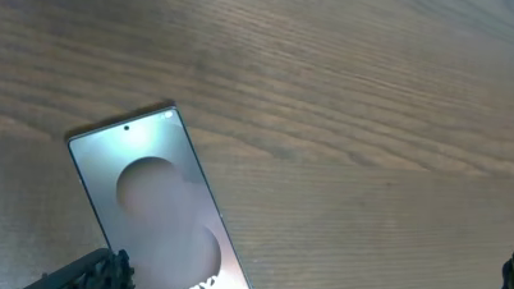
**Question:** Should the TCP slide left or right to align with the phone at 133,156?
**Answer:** left

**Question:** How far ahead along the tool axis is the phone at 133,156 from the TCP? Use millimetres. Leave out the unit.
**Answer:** 178

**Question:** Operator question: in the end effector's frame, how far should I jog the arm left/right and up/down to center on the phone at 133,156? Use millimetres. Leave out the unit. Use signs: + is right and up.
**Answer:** [-128, -72]

